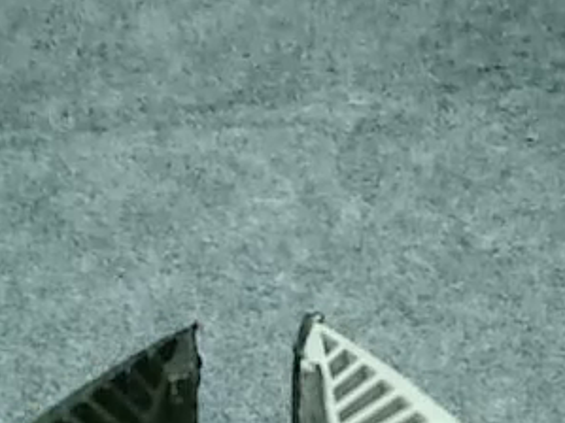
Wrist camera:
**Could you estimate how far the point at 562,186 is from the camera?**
roughly 236 millimeters

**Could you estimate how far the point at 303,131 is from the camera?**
roughly 252 millimeters

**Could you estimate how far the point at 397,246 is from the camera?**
roughly 246 millimeters

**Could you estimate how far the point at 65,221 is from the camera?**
roughly 270 millimeters

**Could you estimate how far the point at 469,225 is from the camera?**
roughly 241 millimeters

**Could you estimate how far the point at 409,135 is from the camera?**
roughly 245 millimeters

